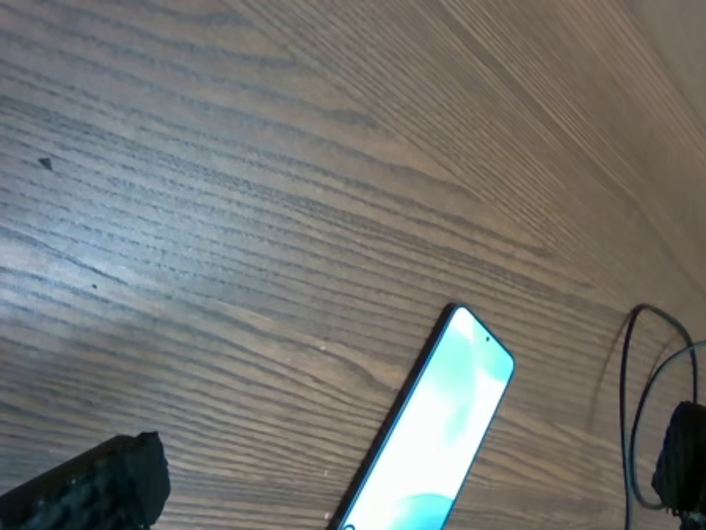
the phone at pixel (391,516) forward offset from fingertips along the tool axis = 12.5 centimetres
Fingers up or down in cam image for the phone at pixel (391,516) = Down
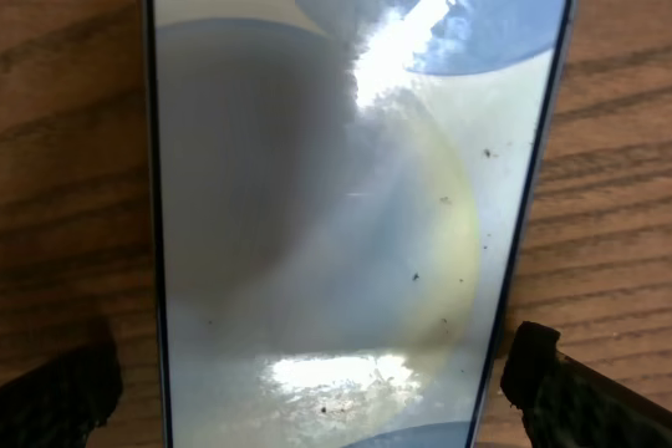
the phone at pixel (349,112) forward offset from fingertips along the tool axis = 1.9 centimetres
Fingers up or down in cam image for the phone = Up
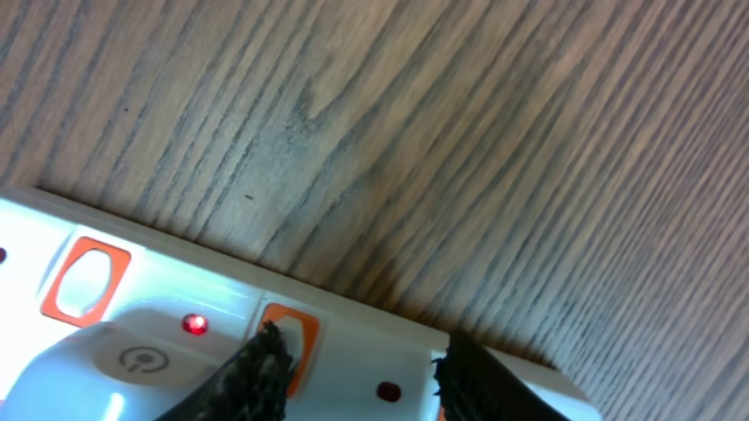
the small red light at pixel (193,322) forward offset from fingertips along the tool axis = 0.6 centimetres
